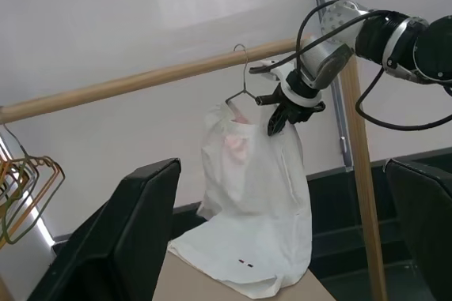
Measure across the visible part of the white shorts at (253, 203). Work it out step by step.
Actual span ~ 25.9 cm
Edges: (229, 286), (273, 137)
Span in pixels = sqrt((273 - 229)**2 + (286 - 137)**2) = 155 px
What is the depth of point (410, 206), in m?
0.090
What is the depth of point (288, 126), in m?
0.552
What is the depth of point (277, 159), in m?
0.568
